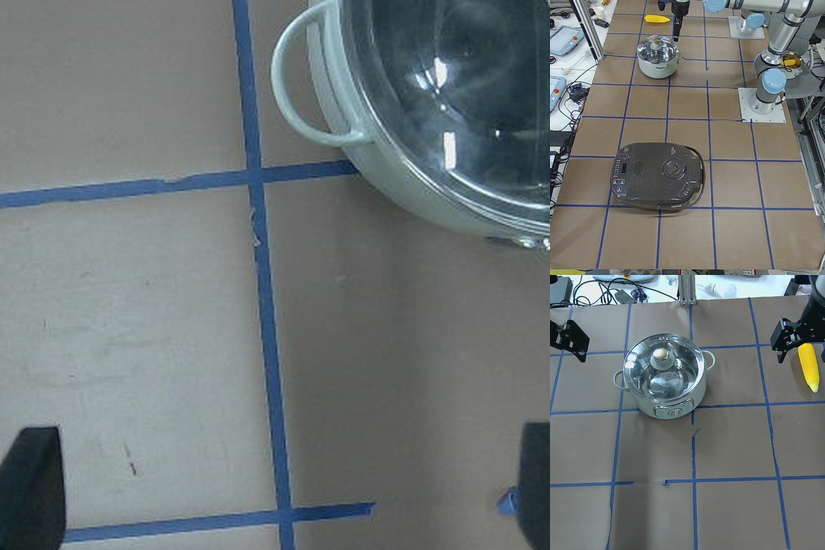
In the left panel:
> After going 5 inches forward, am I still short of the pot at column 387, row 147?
Yes
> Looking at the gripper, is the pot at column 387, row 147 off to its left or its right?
Right
